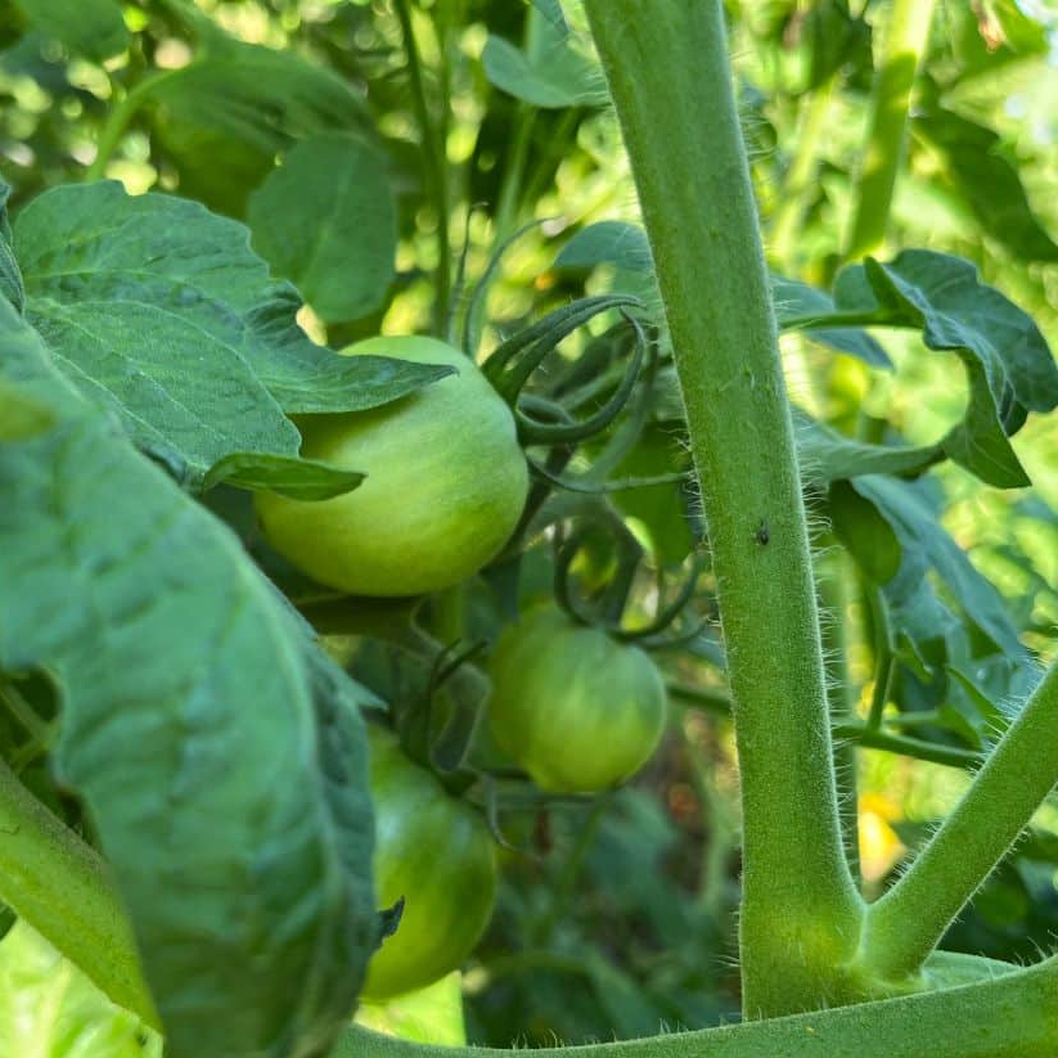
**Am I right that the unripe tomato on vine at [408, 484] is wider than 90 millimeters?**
No

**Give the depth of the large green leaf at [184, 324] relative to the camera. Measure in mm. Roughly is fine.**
284

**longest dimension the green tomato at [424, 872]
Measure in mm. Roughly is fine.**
43

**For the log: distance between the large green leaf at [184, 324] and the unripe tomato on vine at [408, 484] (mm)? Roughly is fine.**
56

